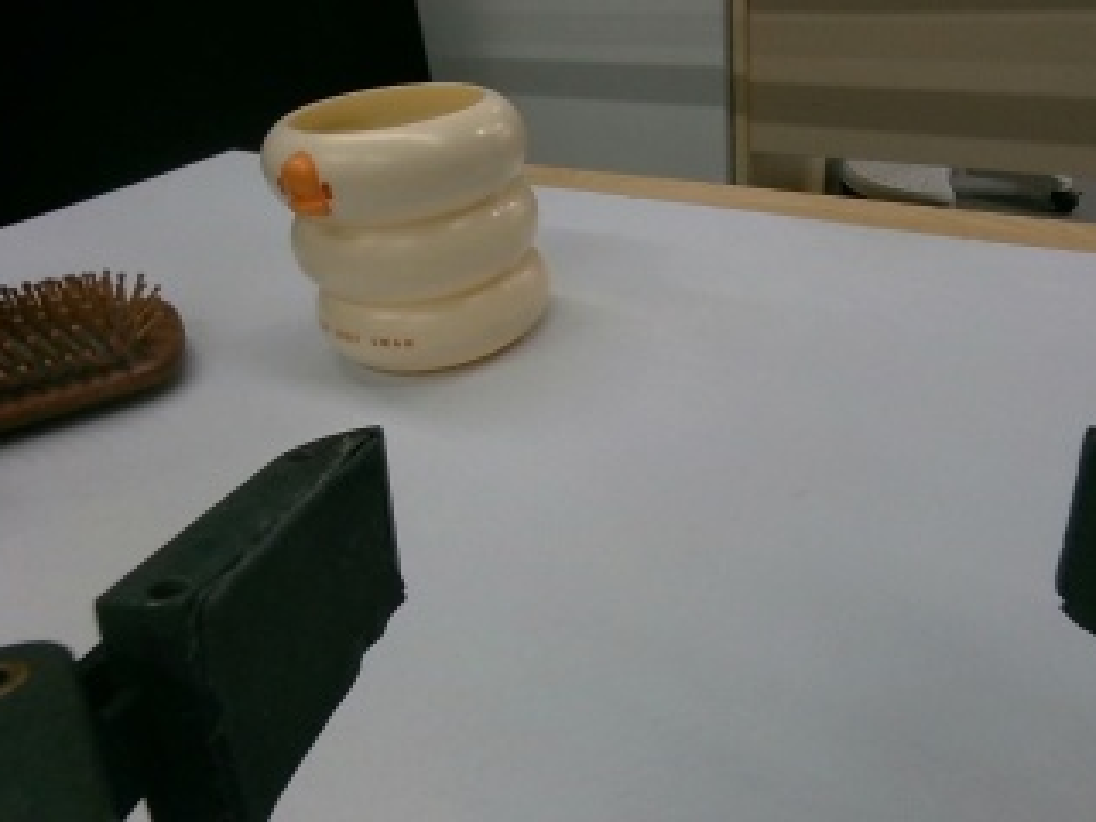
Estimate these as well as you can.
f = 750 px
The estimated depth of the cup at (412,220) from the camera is 0.278 meters.
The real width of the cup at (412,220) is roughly 0.096 meters.
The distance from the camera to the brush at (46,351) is 0.301 meters.
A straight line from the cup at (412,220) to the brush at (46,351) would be 0.166 meters long.
